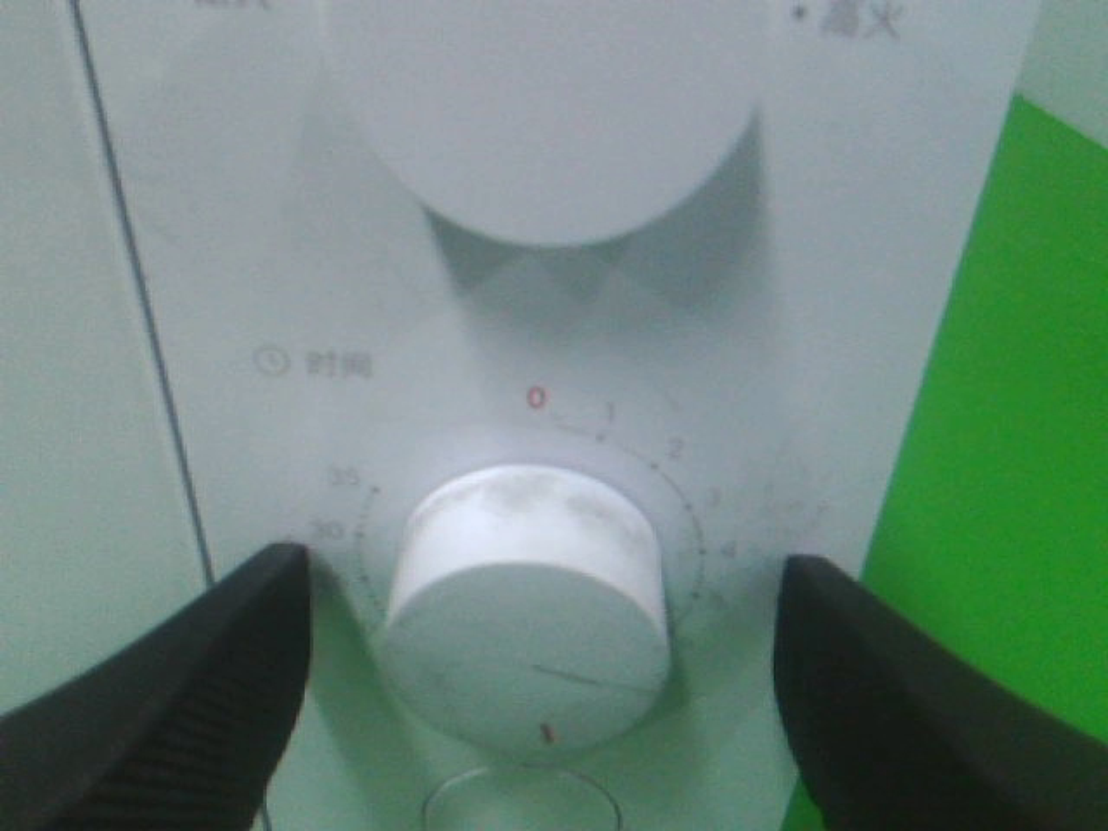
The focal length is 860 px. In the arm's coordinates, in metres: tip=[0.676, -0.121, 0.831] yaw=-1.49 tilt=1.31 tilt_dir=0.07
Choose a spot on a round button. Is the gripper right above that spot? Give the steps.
Round button: pixel (521, 805)
Where the gripper would land: (556, 608)
Offset right in the picture ≈ -0.003 m
Offset up in the picture ≈ 0.001 m
Picture right, in the arm's axes = (cos(yaw), sin(yaw)) = (cos(-1.49), sin(-1.49)) = (0.081, -0.997)
Picture up, in the arm's axes = (-sin(yaw), cos(yaw)) = (0.997, 0.081)
Move = offset right × picture right + offset up × picture up = -0.003 × (0.081, -0.997) + 0.001 × (0.997, 0.081) = (0.001, 0.003) m
Target = tip + move = (0.676, -0.121) + (0.001, 0.003) = (0.677, -0.118) m
Length of the move = √(0.001² + 0.003²) = 0.003 m
Lined up (within 0.02 m)? 0.003 < 0.02, so yes
